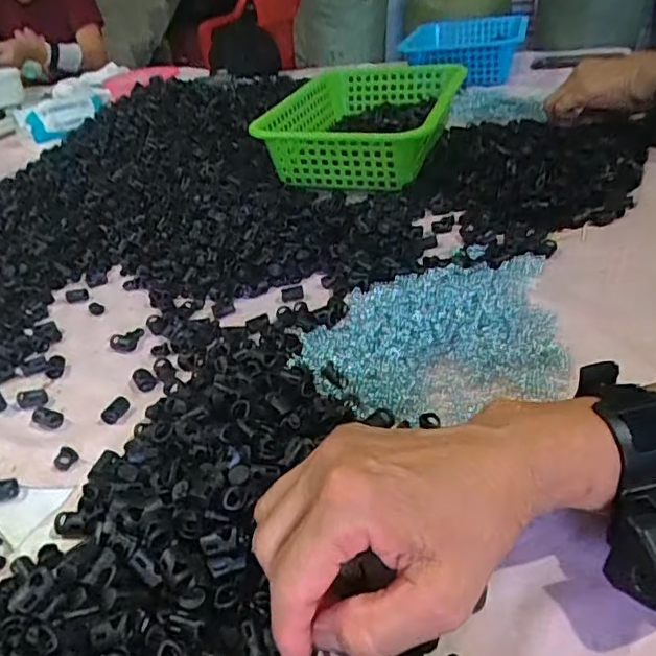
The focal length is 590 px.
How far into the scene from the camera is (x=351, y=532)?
0.226 metres

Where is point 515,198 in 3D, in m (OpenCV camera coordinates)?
(0.185, -0.127, 0.588)

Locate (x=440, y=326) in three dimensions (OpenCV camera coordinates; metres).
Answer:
(0.083, -0.001, 0.438)

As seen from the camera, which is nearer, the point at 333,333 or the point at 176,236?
the point at 333,333

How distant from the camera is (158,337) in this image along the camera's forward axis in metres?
0.487

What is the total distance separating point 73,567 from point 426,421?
20.4 centimetres

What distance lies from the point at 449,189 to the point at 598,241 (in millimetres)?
168

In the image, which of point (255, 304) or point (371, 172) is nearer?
point (255, 304)

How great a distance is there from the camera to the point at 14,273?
0.571 m

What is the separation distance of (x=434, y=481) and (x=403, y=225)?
0.379 m

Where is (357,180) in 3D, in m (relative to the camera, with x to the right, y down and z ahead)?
(0.034, -0.169, 0.681)

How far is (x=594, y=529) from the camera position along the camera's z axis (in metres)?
0.298

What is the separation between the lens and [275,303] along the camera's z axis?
20.36 inches

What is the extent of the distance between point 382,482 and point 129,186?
548 mm

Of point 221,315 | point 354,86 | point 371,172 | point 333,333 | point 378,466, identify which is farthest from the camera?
point 354,86

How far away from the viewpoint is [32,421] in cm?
41.5

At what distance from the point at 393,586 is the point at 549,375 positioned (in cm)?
21.6

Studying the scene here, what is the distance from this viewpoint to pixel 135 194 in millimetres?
660

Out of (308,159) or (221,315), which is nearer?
(221,315)

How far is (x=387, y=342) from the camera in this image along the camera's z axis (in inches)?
16.73

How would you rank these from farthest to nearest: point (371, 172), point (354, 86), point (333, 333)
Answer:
point (354, 86) → point (371, 172) → point (333, 333)

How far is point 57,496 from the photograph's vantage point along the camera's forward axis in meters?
0.363

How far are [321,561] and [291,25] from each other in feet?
7.099
